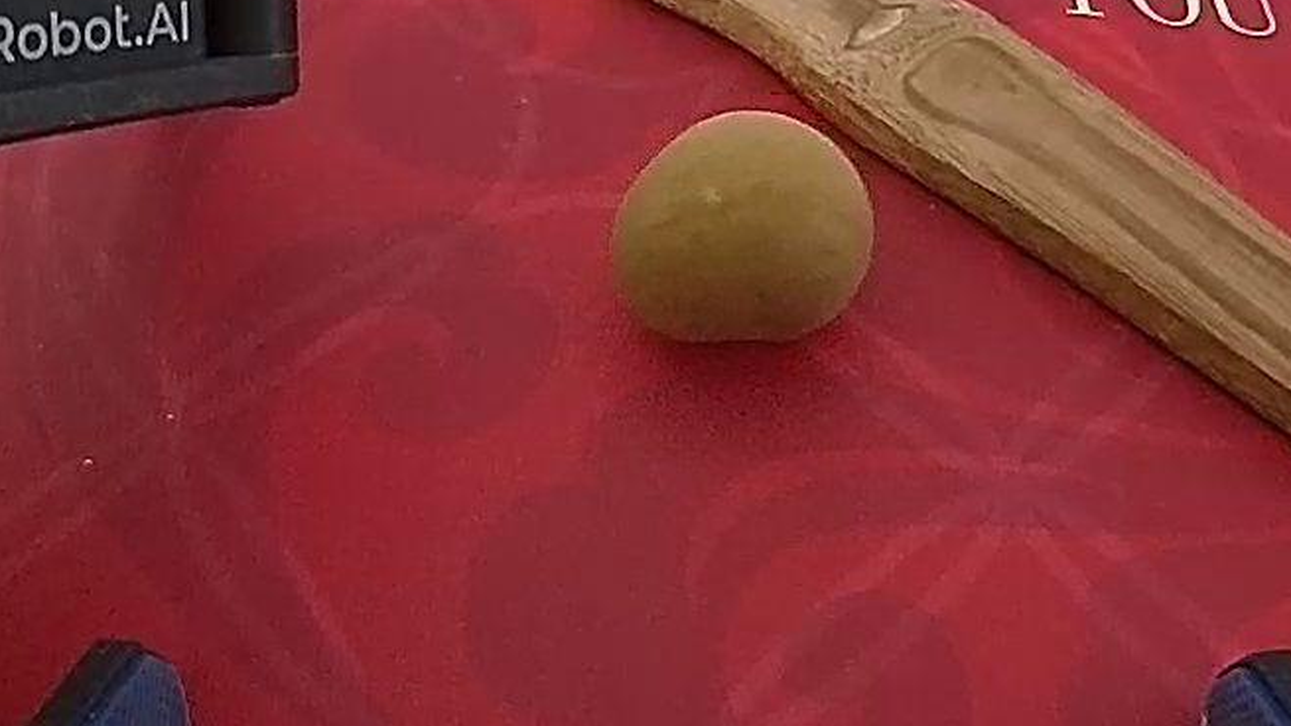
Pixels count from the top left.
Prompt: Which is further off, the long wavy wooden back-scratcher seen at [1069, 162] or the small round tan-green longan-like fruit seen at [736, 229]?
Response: It's the long wavy wooden back-scratcher.

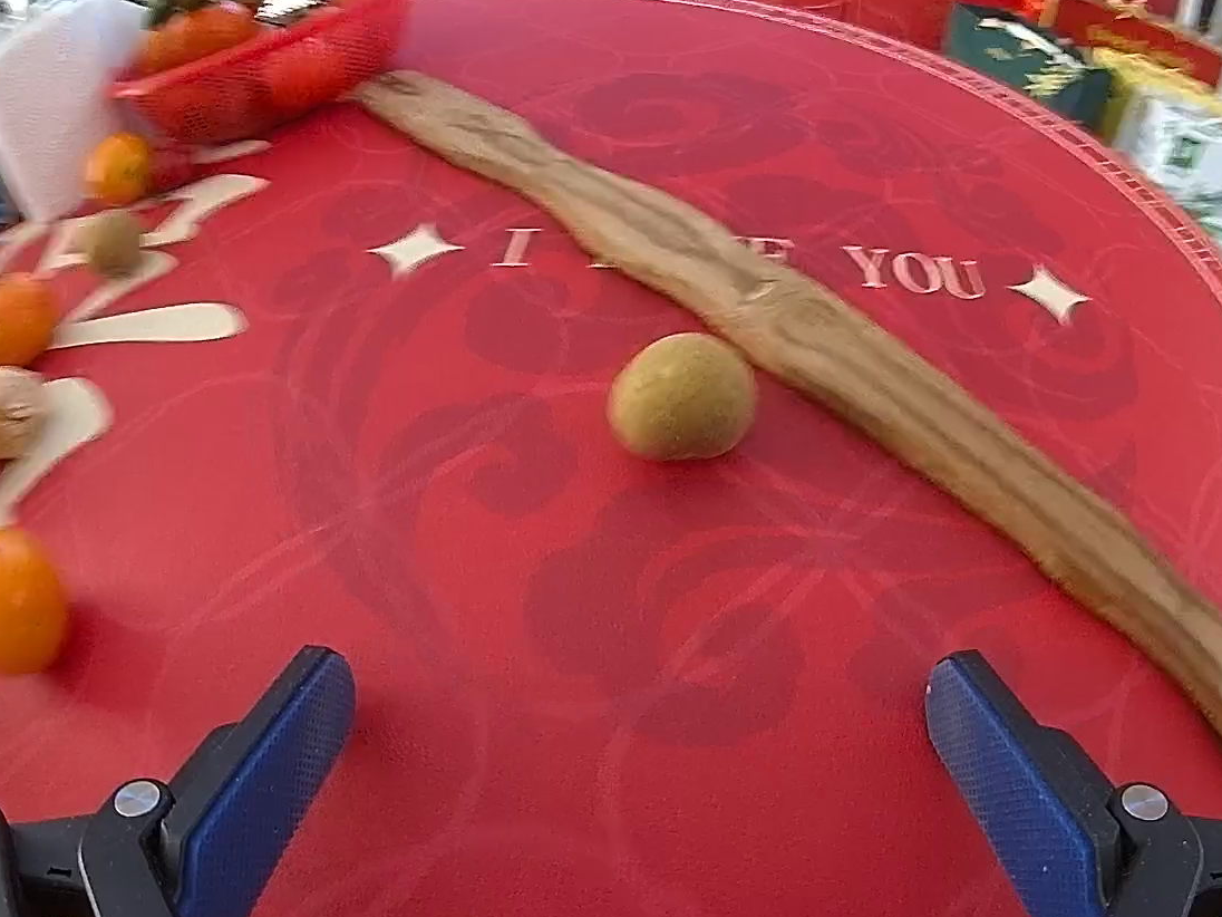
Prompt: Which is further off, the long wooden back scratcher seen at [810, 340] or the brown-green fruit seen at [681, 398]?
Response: It's the long wooden back scratcher.

